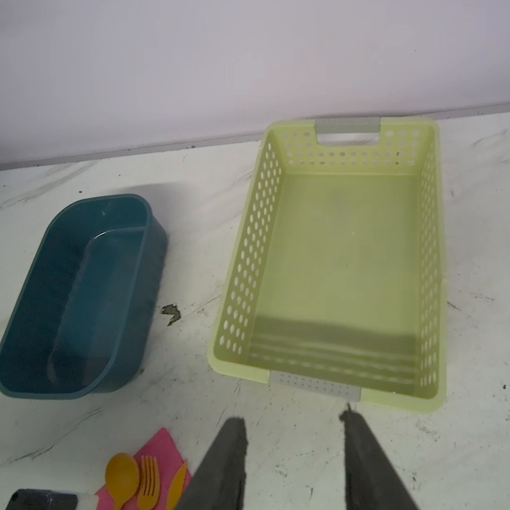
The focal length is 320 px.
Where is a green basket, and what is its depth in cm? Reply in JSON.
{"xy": [331, 319], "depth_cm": 37.4}
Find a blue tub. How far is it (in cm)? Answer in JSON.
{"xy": [82, 317], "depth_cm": 44.6}
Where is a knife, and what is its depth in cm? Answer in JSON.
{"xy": [179, 473], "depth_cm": 33.7}
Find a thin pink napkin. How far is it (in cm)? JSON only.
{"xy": [160, 445], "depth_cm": 35.4}
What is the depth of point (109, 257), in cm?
48.0
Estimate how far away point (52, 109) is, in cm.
55.0
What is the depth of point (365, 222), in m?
0.418
